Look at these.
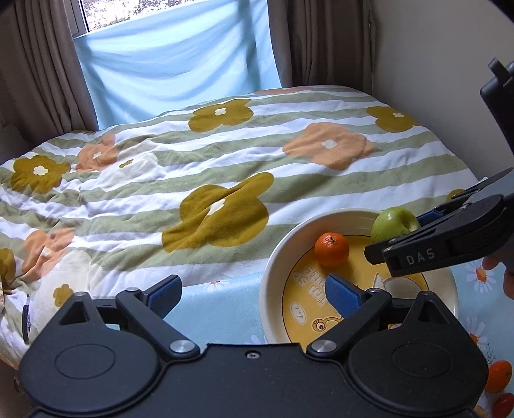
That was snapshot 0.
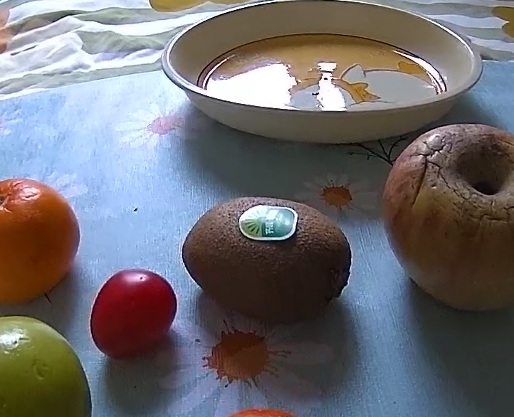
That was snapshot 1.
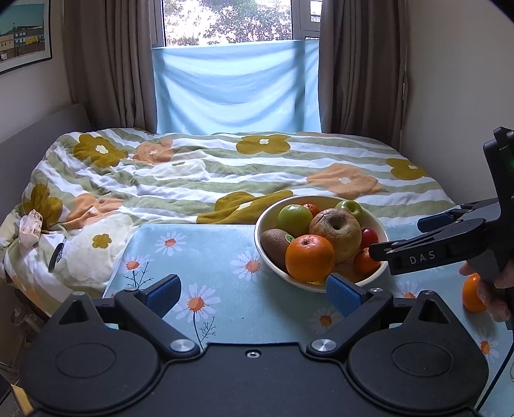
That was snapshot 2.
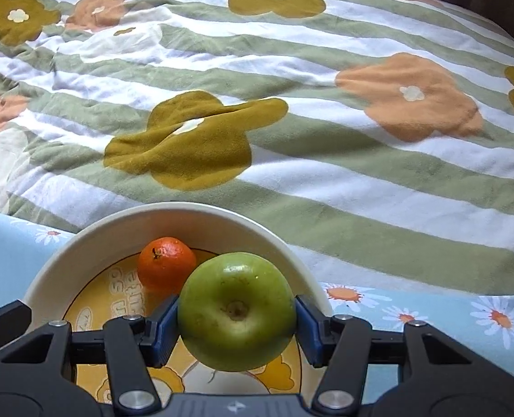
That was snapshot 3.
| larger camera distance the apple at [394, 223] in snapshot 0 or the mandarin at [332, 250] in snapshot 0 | the mandarin |
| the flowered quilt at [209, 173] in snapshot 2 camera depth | 94 cm |
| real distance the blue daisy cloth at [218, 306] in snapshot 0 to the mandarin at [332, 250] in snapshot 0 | 13 cm |
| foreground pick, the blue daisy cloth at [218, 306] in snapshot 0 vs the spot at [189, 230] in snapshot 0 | the blue daisy cloth at [218, 306] in snapshot 0 |
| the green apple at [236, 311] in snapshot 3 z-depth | 11 cm |
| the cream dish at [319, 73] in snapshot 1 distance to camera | 35 cm |
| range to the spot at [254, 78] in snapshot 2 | 133 cm |
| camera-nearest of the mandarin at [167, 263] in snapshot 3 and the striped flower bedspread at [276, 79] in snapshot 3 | the mandarin |
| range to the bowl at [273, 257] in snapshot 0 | 22 cm |
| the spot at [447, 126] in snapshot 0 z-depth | 69 cm |
